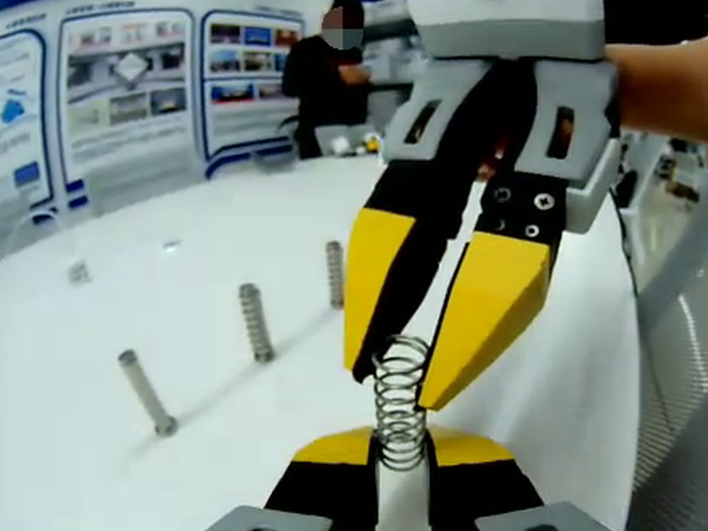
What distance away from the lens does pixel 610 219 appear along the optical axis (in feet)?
1.63

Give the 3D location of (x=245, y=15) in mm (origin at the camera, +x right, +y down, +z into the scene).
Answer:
(-872, -1845, 1957)

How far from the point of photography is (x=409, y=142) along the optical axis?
11.4 centimetres

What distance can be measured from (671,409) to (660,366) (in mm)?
57

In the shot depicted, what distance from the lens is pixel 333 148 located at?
4.754ft

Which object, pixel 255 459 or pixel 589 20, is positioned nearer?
pixel 589 20

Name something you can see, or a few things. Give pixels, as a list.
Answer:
- spring (398, 393)

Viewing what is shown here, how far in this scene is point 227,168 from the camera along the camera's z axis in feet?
7.52

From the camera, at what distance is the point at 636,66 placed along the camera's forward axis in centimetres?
11.1

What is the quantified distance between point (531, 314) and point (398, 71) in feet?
9.60

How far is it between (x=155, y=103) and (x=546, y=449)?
7.801ft

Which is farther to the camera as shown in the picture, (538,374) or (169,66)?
(169,66)

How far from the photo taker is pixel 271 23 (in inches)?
84.17

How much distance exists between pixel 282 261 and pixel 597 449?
36.2 centimetres

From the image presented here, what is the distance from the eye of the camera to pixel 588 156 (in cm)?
7.6

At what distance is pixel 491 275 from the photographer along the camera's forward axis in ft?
0.25

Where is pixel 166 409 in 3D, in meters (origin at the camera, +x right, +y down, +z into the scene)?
(-0.128, 0.094, 0.189)

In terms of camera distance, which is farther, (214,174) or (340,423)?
(214,174)
